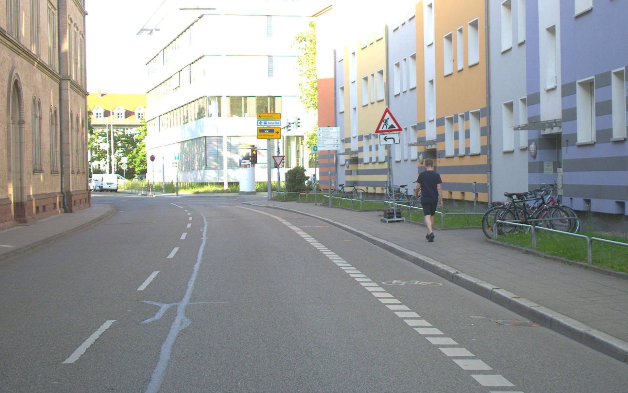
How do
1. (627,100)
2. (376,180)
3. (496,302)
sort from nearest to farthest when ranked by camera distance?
(496,302) < (627,100) < (376,180)

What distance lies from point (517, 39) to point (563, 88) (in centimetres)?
517

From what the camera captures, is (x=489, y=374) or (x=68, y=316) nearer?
(x=489, y=374)

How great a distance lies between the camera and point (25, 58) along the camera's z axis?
3669 centimetres

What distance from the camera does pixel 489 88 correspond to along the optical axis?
34137 millimetres

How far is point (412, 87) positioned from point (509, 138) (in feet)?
48.6

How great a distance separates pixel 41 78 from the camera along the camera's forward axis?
131ft

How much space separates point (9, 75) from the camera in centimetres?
3336

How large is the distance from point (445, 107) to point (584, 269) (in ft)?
78.5

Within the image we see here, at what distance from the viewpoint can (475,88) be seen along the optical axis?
118ft

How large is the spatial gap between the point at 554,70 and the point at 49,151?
21.9 m

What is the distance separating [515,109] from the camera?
31265 millimetres

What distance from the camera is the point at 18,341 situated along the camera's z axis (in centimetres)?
1112

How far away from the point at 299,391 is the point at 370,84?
4725cm

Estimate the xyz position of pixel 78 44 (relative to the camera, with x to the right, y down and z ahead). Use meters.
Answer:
(-10.35, -6.51, 49.60)

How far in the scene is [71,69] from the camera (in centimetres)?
4938

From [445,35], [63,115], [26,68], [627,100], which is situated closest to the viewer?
[627,100]

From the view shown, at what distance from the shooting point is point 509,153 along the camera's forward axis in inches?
1253

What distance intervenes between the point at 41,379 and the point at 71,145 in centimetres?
4125

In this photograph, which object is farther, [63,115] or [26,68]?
[63,115]

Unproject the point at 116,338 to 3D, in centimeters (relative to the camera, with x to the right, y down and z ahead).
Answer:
(-193, 143, 1104)

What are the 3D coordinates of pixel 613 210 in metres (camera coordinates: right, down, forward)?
(6.07, 0.37, 22.60)
